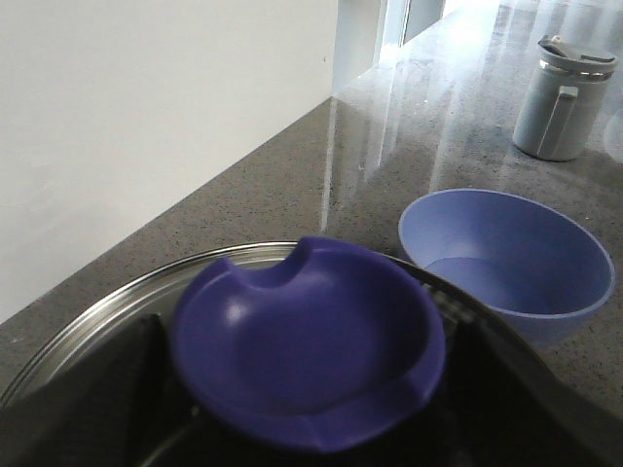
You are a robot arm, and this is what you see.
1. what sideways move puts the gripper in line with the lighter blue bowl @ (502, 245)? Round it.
Best guess: 17 cm to the right.
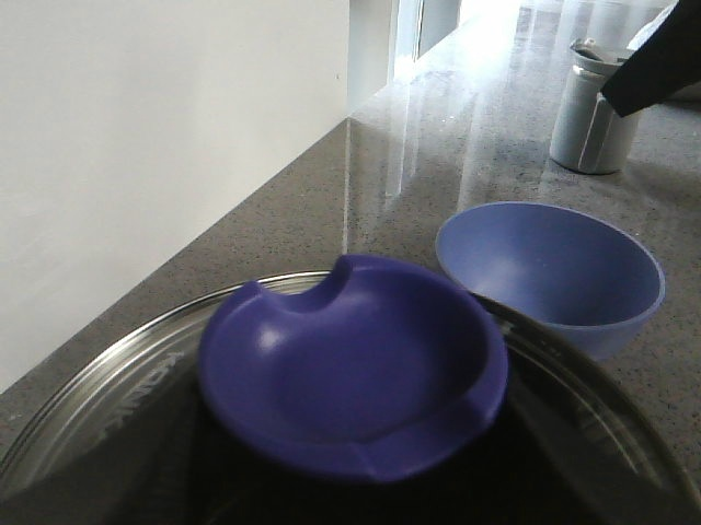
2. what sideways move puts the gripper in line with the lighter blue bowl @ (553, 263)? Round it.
Best guess: 17 cm to the right.
